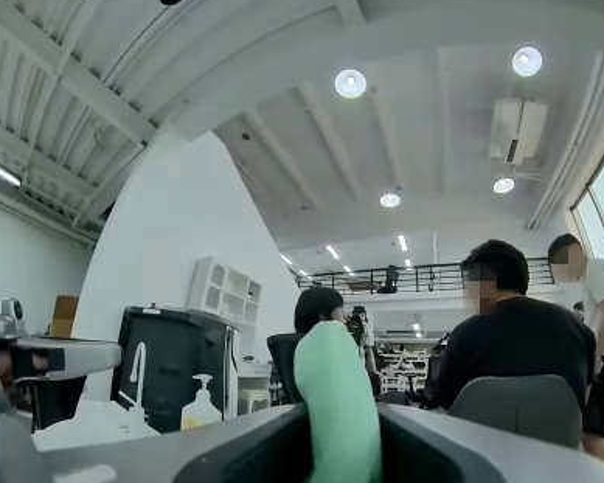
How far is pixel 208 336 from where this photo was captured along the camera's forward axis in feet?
3.952

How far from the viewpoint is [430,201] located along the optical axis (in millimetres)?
5455

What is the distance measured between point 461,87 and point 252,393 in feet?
18.873

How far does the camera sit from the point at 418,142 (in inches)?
180.60

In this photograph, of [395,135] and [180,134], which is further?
[395,135]

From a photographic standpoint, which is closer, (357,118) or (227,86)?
(227,86)

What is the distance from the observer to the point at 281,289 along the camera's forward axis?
13.641 ft

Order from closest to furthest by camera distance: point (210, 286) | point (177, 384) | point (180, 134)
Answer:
1. point (177, 384)
2. point (180, 134)
3. point (210, 286)

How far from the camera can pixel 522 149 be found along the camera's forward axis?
133.00 inches

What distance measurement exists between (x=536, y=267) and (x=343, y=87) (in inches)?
231.86

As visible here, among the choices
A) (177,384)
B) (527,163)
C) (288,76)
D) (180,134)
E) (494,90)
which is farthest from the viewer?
(527,163)

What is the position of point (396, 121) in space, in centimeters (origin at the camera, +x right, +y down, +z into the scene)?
(183.9, -252.3, 443.7)

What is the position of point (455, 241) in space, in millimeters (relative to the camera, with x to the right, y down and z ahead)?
(4060, -135, 5460)

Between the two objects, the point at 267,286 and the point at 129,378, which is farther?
the point at 267,286

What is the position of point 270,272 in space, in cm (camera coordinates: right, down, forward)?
(-53.1, 51.5, 395.9)

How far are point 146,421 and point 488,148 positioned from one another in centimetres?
636.3

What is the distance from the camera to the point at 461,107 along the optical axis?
3650mm

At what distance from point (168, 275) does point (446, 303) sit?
556.4cm

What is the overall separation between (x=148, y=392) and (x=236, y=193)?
2.869 metres

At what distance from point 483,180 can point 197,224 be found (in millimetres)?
5805

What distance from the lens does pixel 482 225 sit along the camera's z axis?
5.234 metres

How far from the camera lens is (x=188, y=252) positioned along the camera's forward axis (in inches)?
97.81

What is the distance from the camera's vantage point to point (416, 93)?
382.7cm
